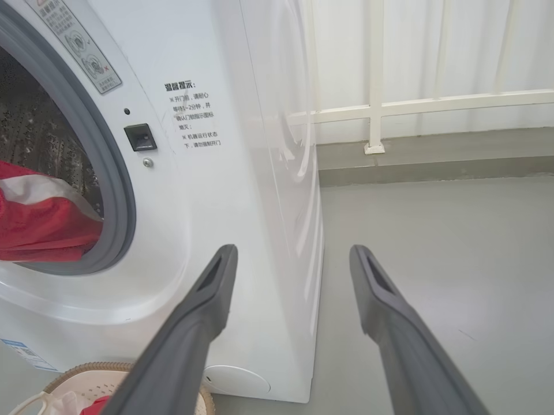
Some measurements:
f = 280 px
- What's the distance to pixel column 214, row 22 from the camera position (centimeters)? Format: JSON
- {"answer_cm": 18.8}
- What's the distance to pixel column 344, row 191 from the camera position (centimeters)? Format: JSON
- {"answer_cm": 112.5}
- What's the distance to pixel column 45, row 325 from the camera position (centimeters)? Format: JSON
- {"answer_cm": 45.8}
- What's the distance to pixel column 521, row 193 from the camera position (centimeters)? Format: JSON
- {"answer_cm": 91.6}
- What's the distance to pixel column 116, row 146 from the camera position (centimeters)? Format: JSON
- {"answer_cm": 27.5}
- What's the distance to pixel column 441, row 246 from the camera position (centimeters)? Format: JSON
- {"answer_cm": 77.1}
